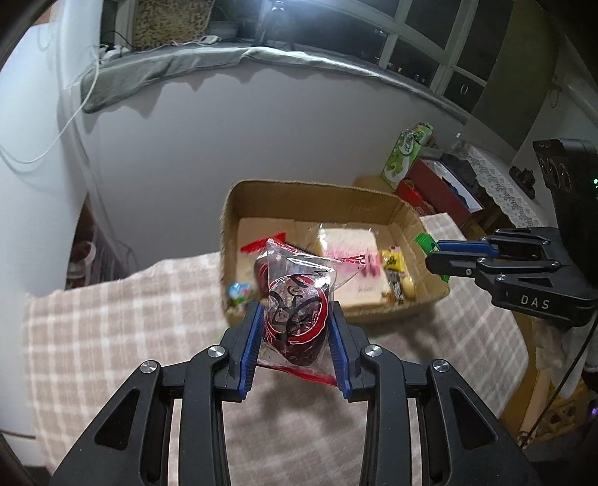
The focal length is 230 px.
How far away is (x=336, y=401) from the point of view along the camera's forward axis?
0.194 metres

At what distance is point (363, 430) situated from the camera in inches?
6.92

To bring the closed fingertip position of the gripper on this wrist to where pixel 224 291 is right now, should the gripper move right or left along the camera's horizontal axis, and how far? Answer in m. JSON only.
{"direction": "left", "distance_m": 0.058}

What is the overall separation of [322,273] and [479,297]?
39.2 centimetres

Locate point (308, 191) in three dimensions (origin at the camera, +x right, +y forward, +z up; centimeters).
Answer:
(1.7, 29.2, 7.4)

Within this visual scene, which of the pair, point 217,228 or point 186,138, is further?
point 217,228

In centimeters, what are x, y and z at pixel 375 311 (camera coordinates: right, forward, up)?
(7.3, 19.5, -5.7)

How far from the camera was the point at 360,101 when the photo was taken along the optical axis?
1.967 ft

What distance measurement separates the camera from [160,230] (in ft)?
2.278

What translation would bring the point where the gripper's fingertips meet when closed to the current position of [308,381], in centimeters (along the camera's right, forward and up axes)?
(1.4, 7.4, -9.8)

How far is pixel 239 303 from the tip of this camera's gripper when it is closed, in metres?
0.092

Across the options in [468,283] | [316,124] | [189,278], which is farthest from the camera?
[316,124]

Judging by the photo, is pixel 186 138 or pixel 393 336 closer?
pixel 393 336

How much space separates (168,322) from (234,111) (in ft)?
1.698

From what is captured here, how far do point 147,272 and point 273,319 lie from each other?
0.212 metres

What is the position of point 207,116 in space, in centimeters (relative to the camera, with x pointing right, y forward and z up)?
(-21.8, 47.8, 33.0)

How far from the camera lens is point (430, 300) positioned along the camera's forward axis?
214mm

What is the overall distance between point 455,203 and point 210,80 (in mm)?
832

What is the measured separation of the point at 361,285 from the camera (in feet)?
0.780

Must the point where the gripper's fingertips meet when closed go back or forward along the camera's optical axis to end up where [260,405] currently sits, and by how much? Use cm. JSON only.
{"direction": "forward", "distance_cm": 5.0}

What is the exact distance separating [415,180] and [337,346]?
0.895 m

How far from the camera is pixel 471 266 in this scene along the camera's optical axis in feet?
0.409

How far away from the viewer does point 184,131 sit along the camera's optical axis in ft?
1.578

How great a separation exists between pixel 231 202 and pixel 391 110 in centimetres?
72.4

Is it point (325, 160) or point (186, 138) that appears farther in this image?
point (325, 160)

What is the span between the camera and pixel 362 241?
27.6cm

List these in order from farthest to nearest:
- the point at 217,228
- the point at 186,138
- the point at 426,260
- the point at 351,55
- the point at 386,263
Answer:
the point at 351,55, the point at 217,228, the point at 186,138, the point at 386,263, the point at 426,260
